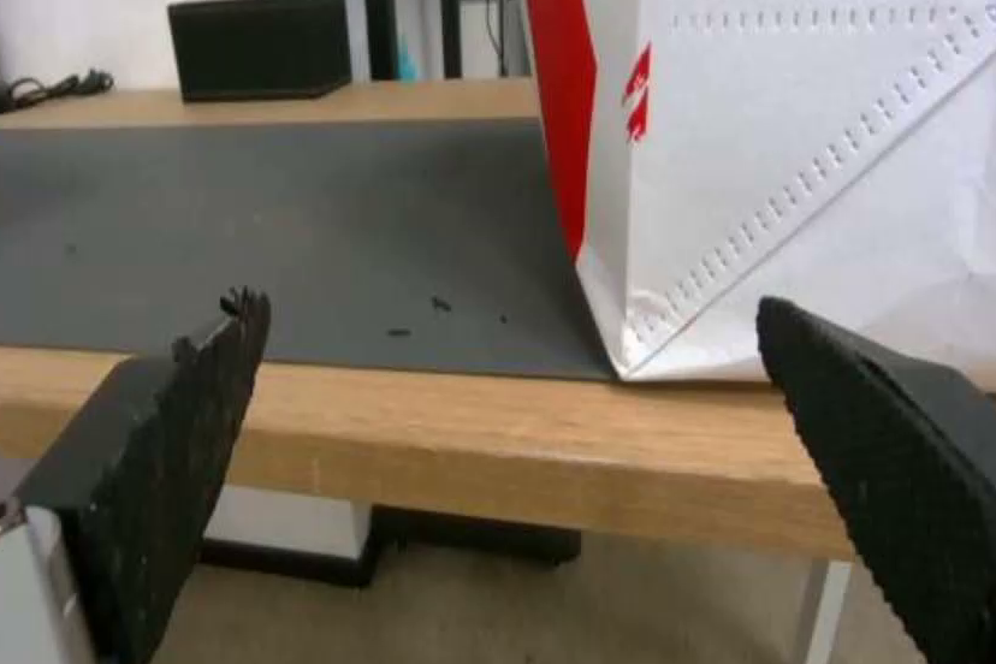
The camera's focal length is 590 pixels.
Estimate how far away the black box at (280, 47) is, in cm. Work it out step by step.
Actual size ≈ 22.8 cm
Opposite edges: (176, 55), (348, 42)
Size in the image = √((348 − 176)² + (55 − 42)²) = 172 px
Depth = focal length × actual size / size in the image = 590 × 22.8 / 172 = 78.2 cm
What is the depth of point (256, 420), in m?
0.25
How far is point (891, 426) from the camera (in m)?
0.09
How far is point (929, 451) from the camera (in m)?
0.08
